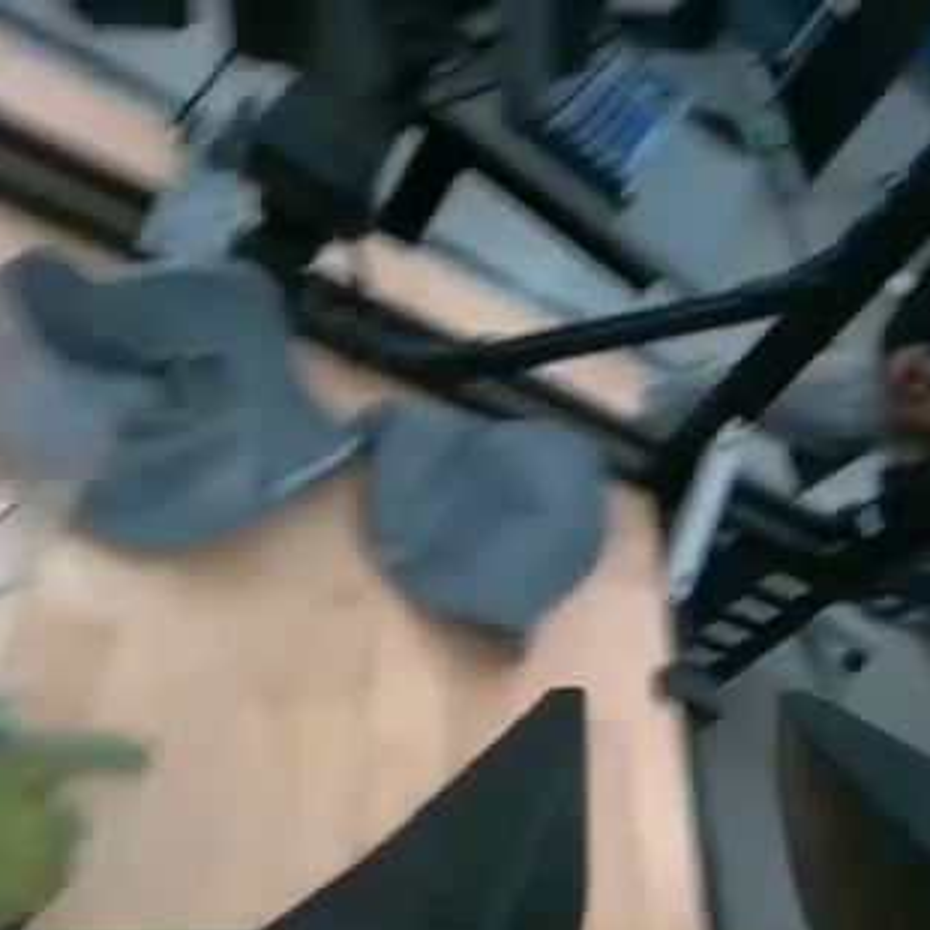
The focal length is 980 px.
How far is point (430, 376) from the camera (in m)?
0.761
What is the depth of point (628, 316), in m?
0.746
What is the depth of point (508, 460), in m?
0.694
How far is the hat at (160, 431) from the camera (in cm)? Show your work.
True size ≈ 17.8 cm
Edges: (74, 267), (217, 538)
Size in the image = √((217 - 74)² + (538 - 267)²) = 306 px
Distance = focal length · true size / size in the image = 980 · 17.8 / 306 = 57.0 cm
